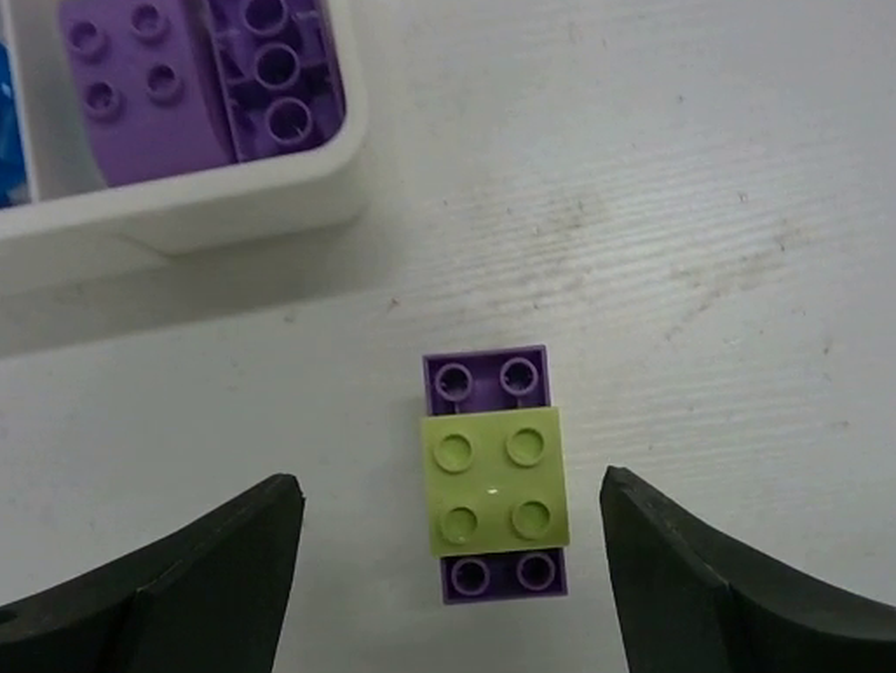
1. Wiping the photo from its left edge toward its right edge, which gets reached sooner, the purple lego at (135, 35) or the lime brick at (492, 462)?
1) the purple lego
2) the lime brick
1
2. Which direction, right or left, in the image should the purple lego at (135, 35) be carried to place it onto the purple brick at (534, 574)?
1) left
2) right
2
